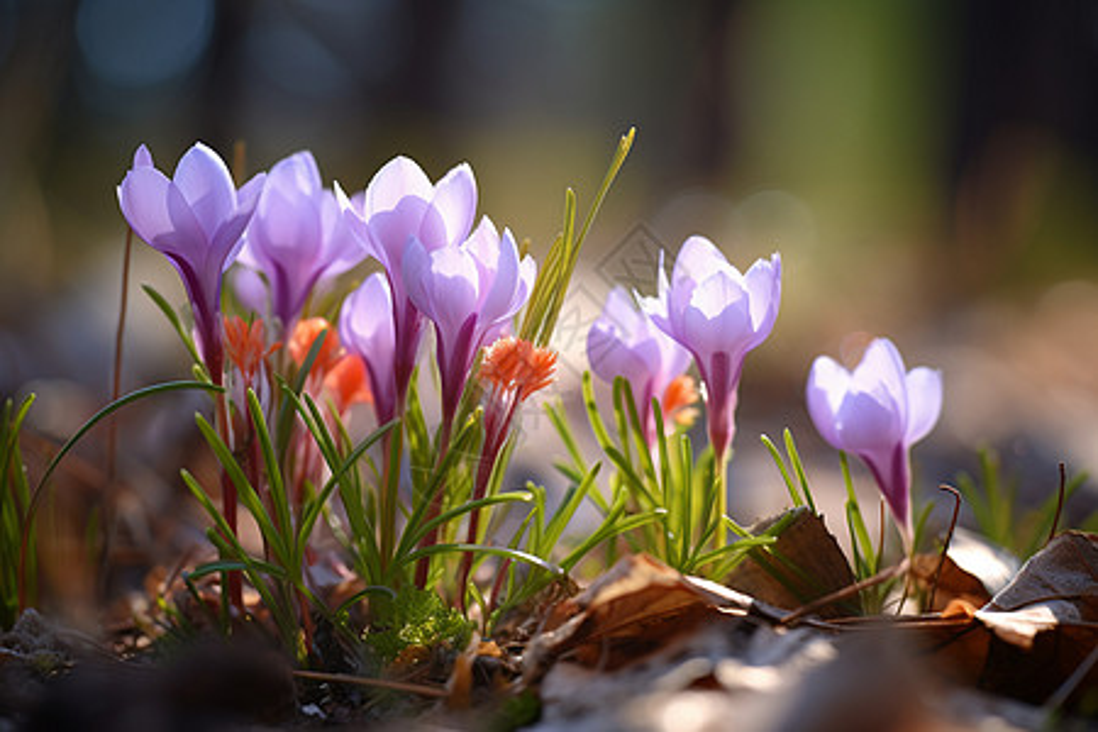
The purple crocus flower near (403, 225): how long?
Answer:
5.0 cm, roughly.
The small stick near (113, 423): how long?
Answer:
9.3 cm, roughly.
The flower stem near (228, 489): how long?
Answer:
5.8 cm, roughly.
